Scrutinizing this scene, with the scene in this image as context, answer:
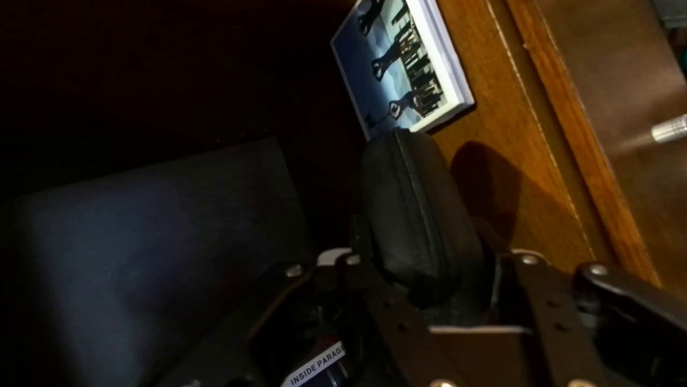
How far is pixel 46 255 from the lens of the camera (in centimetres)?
42.7

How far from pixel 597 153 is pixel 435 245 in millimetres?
142

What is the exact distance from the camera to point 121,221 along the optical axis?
463mm

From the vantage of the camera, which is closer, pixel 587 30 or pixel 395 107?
pixel 587 30

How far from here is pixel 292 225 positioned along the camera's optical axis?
56.0 centimetres

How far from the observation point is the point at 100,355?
1.420 feet

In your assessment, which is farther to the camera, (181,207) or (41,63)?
(181,207)

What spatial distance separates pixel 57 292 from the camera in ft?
1.396

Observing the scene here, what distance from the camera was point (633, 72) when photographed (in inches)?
9.54

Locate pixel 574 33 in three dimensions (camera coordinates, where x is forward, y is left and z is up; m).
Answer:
(0.226, -0.131, 0.094)

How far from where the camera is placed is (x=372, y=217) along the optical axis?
0.149m

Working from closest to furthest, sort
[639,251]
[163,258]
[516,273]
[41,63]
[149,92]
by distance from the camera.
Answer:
[516,273], [639,251], [41,63], [149,92], [163,258]

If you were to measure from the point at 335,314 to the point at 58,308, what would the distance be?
0.440m

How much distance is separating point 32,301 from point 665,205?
55.6 centimetres

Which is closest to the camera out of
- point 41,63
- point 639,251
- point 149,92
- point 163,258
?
point 639,251

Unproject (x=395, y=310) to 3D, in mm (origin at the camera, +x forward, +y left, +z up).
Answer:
(93, -12, -27)

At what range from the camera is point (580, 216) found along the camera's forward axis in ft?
0.725

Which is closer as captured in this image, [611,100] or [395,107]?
[611,100]

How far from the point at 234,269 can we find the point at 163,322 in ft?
0.328

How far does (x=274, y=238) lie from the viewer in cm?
54.3

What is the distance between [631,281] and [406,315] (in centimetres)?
7.0

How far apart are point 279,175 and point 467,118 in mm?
346

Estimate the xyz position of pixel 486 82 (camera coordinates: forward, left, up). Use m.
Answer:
(0.250, -0.089, 0.072)
